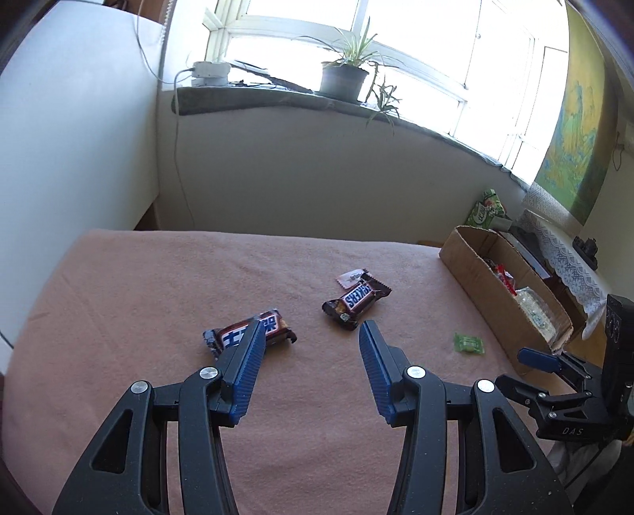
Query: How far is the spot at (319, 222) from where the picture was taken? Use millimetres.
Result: The camera is 786 millimeters from the spot at (319, 222).
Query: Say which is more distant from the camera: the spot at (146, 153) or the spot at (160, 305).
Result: the spot at (146, 153)
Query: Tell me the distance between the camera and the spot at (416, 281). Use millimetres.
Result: About 319 millimeters.
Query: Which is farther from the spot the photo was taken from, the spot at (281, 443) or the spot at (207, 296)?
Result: The more distant is the spot at (207, 296).
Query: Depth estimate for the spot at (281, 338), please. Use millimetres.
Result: Approximately 206 millimeters.
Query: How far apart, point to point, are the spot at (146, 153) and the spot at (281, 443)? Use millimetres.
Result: ~674 millimeters
